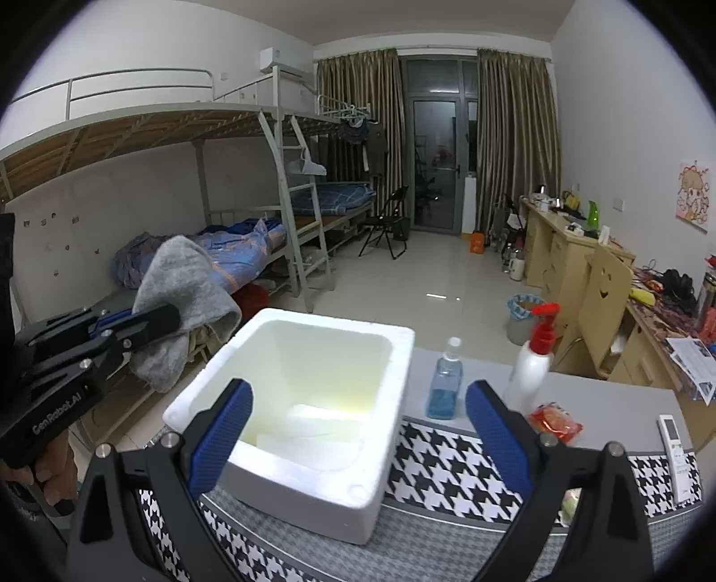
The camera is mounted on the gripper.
* **depth at the blue liquid bottle located at column 445, row 385 (cm):** 32.1
* **farther object (the spot at pixel column 557, row 260 | the spot at pixel column 533, row 144):** spot at pixel column 533, row 144
* **camera range to the foam box located at column 309, row 403 (cm):** 34.1
* **the red snack packet located at column 555, row 421 depth from viewpoint (cm):** 28.5
* **the houndstooth cloth located at column 452, row 470 depth value (cm):** 27.6
* **direct distance the red snack packet located at column 555, row 421–the foam box located at column 309, row 403 (cm):** 34.7
* **the spot at pixel column 248, row 186 depth estimate (cm):** 262.1
